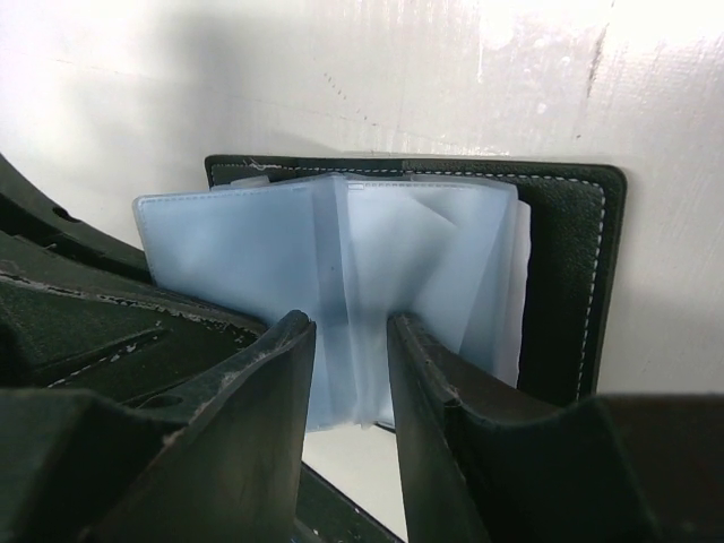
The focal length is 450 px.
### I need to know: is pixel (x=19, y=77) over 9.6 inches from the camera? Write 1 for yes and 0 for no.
1

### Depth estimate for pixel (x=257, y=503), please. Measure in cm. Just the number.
7.4

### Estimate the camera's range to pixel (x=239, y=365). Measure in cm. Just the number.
9.4

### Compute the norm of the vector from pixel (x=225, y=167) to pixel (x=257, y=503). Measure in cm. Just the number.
14.3

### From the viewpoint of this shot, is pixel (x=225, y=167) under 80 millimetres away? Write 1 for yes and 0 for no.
0

